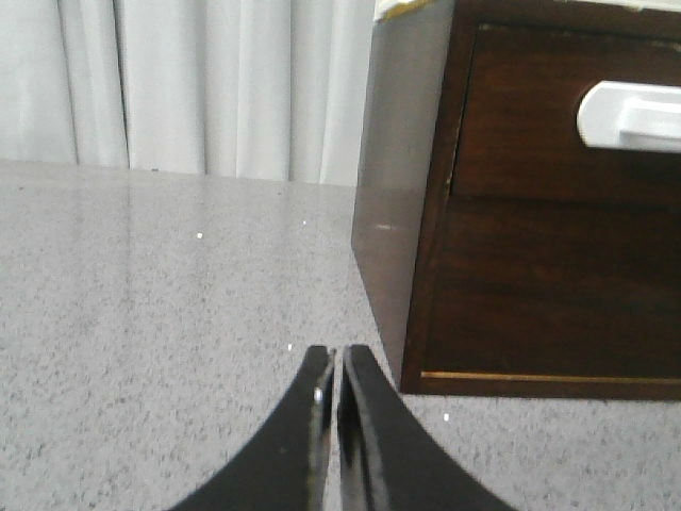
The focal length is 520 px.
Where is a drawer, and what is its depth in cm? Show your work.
Pixel: (524, 149)
Edge pixels: (566, 200), (576, 32)
Apparent span = sqrt((576 - 566)**2 + (200 - 32)**2) = 168 px
Actual span ~ 8.0 cm
Distance = focal length * actual span / apparent span = 520 * 8.0 / 168 = 24.8 cm
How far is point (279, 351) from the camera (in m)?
0.331
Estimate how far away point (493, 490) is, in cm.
23.8
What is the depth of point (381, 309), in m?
0.359
